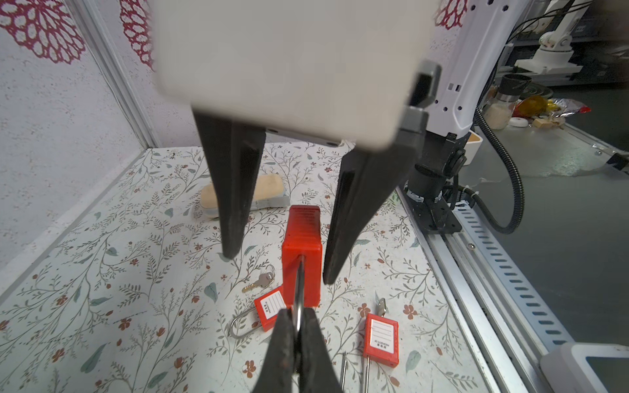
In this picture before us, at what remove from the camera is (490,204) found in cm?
44.8

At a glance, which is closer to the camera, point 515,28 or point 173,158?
point 515,28

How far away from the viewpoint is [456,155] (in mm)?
363

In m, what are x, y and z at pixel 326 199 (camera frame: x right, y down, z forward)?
(0.068, 0.011, 0.485)

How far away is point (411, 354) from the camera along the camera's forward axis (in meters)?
0.275

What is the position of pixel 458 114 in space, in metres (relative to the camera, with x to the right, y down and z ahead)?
(0.244, -0.112, 0.329)

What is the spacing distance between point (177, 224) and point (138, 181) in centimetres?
22.4

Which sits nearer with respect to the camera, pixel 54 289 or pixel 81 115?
pixel 54 289

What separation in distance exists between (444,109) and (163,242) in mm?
541

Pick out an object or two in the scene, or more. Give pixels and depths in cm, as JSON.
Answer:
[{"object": "padlock", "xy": [299, 255], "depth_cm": 10.9}, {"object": "loose key", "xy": [260, 282], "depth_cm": 35.5}]

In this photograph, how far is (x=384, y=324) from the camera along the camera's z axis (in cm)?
28.3

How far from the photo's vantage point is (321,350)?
6.9 centimetres

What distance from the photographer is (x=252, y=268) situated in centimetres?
37.7

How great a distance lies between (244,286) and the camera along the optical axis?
0.354 metres

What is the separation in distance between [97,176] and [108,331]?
0.441 metres

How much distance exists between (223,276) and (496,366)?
1.252ft

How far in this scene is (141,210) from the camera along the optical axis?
1.648ft

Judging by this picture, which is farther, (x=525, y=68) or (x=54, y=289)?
(x=525, y=68)
